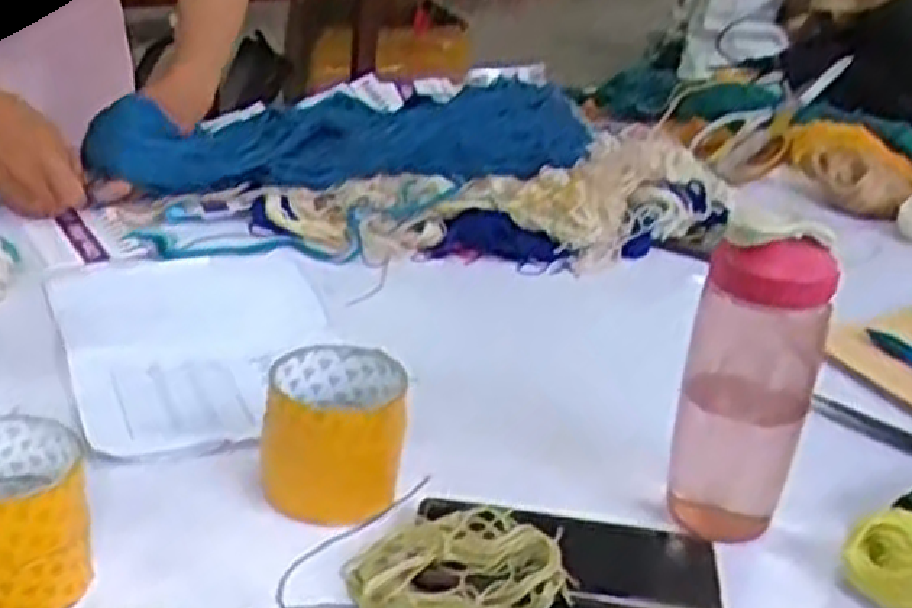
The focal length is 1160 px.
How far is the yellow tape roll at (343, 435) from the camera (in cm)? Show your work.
Opposite edges: (334, 343), (334, 526)
Real span ≈ 11.1 cm
Span in pixels = 526 − 343 = 183 px
Depth = focal length × real span / span in pixels = 1160 × 11.1 / 183 = 70.4 cm
